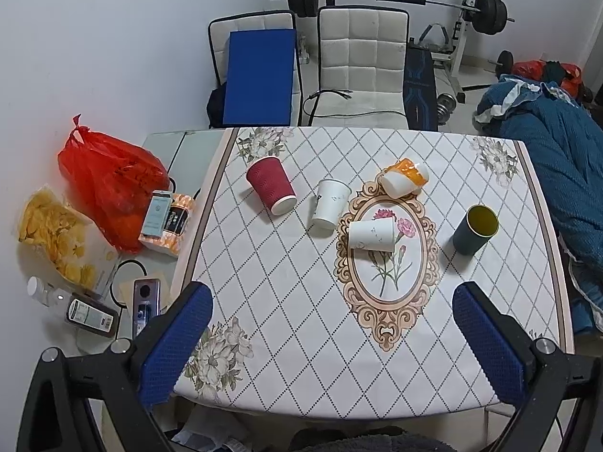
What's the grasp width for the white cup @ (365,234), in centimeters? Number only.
5.8
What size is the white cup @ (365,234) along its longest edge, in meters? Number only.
0.090
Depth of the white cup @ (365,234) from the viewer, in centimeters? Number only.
55.1
